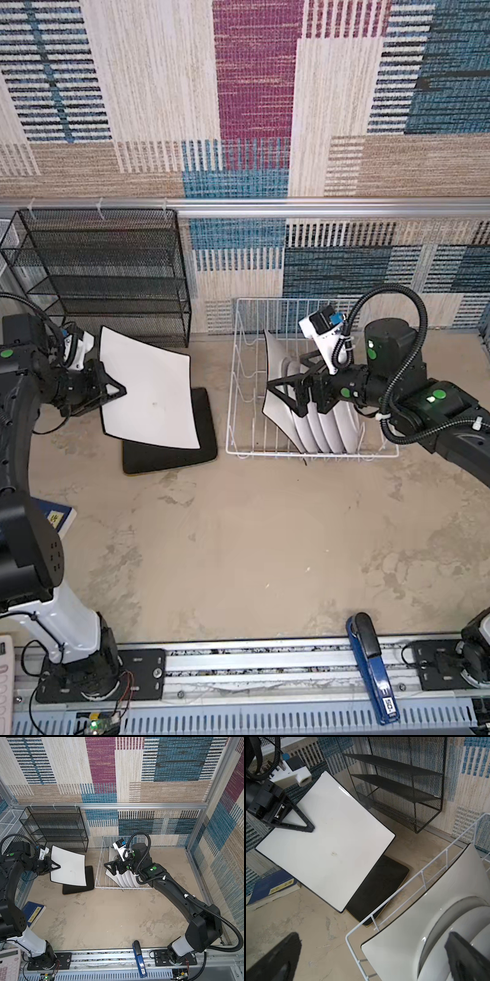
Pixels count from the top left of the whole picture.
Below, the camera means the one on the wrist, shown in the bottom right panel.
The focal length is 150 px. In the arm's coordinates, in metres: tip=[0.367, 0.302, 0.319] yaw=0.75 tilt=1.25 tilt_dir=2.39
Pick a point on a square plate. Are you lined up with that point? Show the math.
Square plate: at (403, 933)
Going straight down, the gripper lands at: (393, 977)
Gap right in the picture ≈ 0.019 m
Gap up in the picture ≈ 0.035 m
Picture right, in the arm's axes = (cos(yaw), sin(yaw)) = (cos(0.75), sin(0.75)) = (0.732, 0.682)
Picture up, in the arm's axes = (-sin(yaw), cos(yaw)) = (-0.682, 0.732)
Move = gap right × picture right + gap up × picture up = 0.019 × (0.732, 0.682) + 0.035 × (-0.682, 0.732) = (-0.010, 0.039) m
Target = tip + move = (0.367, 0.302) + (-0.010, 0.039) = (0.357, 0.341) m
Distance to move = √((-0.010)² + 0.039²) = 0.040 m
Lined up (within 0.02 m)? 0.040 ≥ 0.02, so no
